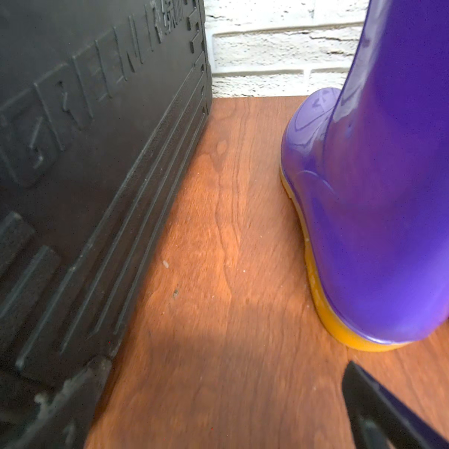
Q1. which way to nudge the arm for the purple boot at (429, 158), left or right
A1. right

